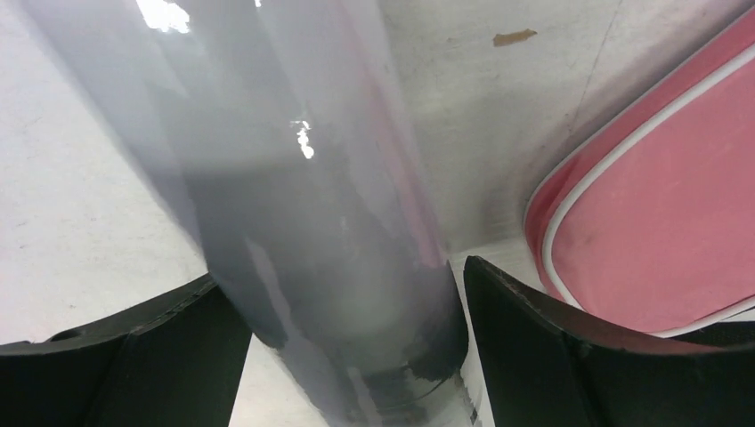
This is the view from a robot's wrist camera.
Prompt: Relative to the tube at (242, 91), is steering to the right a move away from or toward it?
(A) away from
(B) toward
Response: (A) away from

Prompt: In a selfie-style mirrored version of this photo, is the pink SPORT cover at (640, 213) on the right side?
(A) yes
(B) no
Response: (B) no

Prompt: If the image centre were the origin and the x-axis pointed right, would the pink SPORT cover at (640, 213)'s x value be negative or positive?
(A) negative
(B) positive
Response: (B) positive

